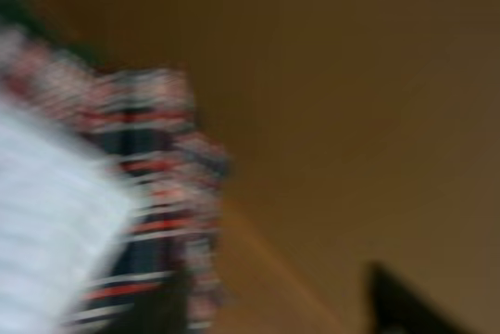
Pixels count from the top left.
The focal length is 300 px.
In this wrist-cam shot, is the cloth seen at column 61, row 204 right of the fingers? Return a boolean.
False
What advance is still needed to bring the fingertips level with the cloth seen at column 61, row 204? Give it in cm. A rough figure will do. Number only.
4
